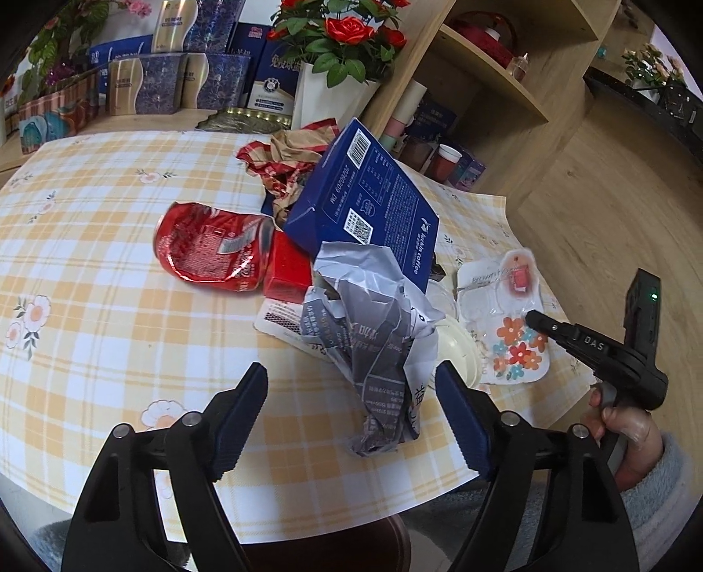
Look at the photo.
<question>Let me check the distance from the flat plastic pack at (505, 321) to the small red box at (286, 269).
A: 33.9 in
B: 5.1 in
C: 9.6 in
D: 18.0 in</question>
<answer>C: 9.6 in</answer>
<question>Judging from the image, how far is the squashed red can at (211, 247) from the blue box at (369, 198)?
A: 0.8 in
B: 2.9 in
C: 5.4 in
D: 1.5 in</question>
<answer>C: 5.4 in</answer>
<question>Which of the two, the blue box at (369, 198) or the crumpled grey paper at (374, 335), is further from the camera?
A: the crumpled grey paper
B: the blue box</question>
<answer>B: the blue box</answer>
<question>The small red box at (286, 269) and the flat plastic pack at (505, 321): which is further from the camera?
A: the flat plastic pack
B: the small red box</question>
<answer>A: the flat plastic pack</answer>
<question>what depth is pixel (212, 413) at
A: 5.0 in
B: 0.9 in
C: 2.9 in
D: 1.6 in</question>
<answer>C: 2.9 in</answer>
